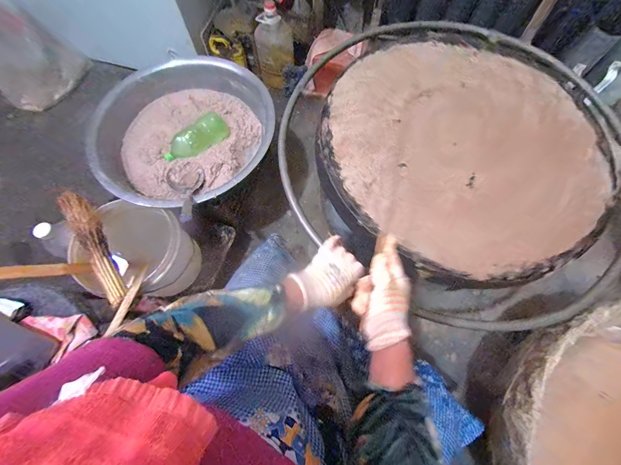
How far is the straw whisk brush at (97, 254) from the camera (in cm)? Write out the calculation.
Edges: (64, 190), (123, 299)
True size parallel to the image plane ≈ 31.4 cm
Size in pixels = √((123 − 64)² + (299 − 190)²) = 124 px
Focal length ≈ 260 px
Depth = focal length × true size / size in pixels = 260 × 31.4 / 124 = 65.8 cm
